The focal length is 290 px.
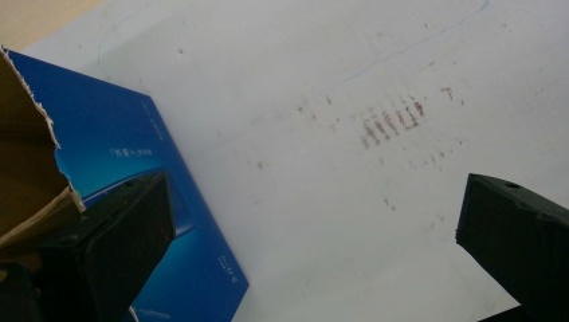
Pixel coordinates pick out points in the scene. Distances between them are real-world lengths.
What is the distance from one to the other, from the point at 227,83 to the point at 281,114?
0.069 metres

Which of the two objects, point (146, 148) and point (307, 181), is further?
point (307, 181)

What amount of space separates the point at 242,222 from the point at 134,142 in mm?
142

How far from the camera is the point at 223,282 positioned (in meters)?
0.283

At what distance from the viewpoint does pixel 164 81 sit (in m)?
0.329

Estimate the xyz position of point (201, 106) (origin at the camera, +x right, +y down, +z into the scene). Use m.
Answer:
(-0.093, -0.062, 0.327)

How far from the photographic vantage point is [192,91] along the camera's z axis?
327 mm

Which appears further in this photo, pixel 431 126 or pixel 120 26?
pixel 120 26

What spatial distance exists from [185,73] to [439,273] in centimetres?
35.6

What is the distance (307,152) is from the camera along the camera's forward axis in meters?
0.319

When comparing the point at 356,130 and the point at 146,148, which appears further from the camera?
the point at 356,130

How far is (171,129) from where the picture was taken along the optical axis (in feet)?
1.090

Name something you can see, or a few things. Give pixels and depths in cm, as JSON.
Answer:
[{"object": "box", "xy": [121, 141], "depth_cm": 23.7}]

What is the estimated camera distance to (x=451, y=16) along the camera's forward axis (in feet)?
0.968

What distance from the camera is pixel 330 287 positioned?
0.326 metres

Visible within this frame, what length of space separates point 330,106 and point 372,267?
182 mm

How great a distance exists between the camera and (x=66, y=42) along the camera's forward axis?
33.9 centimetres

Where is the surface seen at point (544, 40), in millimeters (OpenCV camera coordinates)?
(258, -120, 288)
